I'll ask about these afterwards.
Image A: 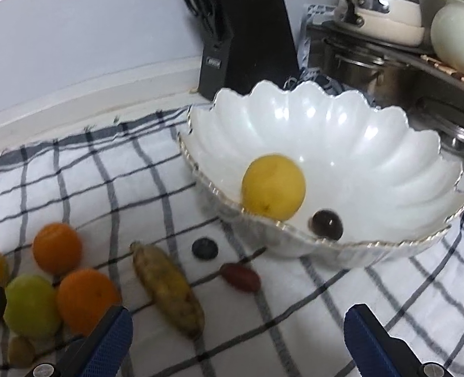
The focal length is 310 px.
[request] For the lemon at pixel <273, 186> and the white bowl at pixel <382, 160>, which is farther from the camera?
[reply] In this photo, of the lemon at pixel <273, 186> and the white bowl at pixel <382, 160>, the more distant one is the white bowl.
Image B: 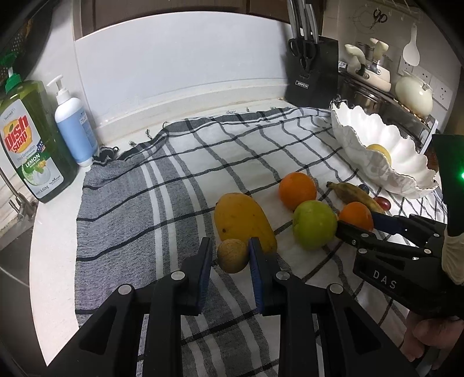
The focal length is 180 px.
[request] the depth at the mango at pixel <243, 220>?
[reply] From the viewpoint of this photo, the mango at pixel <243, 220> is 15.6 cm away.
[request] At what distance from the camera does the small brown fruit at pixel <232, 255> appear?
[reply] The camera sees the small brown fruit at pixel <232, 255> at a depth of 10.5 cm.
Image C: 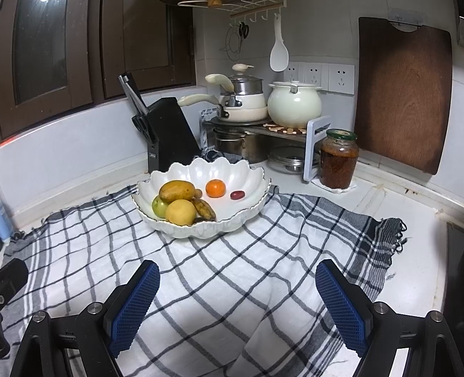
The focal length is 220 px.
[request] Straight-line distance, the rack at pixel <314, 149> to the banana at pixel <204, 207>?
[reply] From the rack at pixel <314, 149> to the banana at pixel <204, 207> it is 31.7 cm.
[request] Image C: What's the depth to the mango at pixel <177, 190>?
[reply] The photo places the mango at pixel <177, 190> at a depth of 41.3 cm.
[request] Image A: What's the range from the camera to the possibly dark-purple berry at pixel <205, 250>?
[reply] The possibly dark-purple berry at pixel <205, 250> appears at a camera distance of 24.1 cm.
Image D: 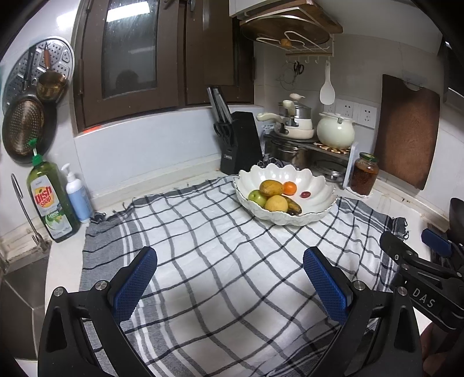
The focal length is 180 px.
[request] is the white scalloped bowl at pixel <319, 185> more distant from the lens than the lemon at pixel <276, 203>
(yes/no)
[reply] Yes.
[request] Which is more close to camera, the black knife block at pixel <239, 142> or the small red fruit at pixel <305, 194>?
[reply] Out of the black knife block at pixel <239, 142> and the small red fruit at pixel <305, 194>, closest to the camera is the small red fruit.
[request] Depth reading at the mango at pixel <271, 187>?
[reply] The range from the camera to the mango at pixel <271, 187> is 42.2 cm.
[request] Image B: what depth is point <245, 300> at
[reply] The depth of point <245, 300> is 14.0 cm.
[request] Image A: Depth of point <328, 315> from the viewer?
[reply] Point <328, 315> is at a depth of 20.3 cm.
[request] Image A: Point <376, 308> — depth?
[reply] From the look of it, point <376, 308> is 20.5 cm from the camera.
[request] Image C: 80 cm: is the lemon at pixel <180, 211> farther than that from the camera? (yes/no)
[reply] No.
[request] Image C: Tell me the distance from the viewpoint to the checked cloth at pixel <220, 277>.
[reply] The checked cloth at pixel <220, 277> appears at a camera distance of 31.6 cm.
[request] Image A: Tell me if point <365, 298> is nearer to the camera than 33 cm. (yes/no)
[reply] Yes.
